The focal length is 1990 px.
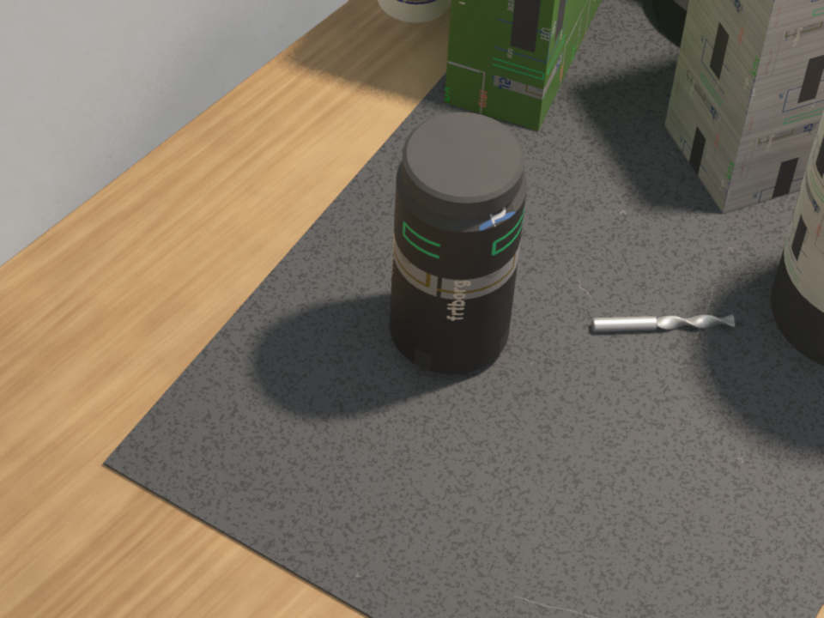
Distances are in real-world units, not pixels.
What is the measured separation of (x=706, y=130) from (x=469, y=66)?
139 mm

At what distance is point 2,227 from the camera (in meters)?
2.166

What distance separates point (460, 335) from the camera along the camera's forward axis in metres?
1.007

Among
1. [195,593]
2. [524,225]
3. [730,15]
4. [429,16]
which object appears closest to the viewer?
[195,593]

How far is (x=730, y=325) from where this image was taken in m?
1.062

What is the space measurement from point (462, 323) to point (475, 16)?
0.196 metres

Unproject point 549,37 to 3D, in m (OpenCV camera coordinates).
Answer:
(0.075, -0.149, 1.090)

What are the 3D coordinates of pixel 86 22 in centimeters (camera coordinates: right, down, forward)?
(-38.7, -34.0, 236.6)

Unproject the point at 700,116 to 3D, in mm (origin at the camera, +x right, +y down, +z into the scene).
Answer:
(161, -107, 1106)

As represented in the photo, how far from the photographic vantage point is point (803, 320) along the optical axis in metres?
1.040

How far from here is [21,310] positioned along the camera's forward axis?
1.059m

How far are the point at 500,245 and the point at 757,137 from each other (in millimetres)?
191

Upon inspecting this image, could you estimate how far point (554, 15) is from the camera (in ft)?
3.551

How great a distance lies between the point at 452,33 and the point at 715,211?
17.8cm

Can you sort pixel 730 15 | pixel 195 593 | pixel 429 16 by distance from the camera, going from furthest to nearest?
1. pixel 429 16
2. pixel 730 15
3. pixel 195 593

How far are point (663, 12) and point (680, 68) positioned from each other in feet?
0.301

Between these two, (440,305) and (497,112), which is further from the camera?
(497,112)

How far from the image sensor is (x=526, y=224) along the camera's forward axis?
1.106 m

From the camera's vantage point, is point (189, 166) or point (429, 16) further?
point (429, 16)

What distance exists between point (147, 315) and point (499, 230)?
21.7cm

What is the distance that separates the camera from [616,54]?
1191mm

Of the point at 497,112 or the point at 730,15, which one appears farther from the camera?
the point at 497,112

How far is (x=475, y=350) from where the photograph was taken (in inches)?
40.20
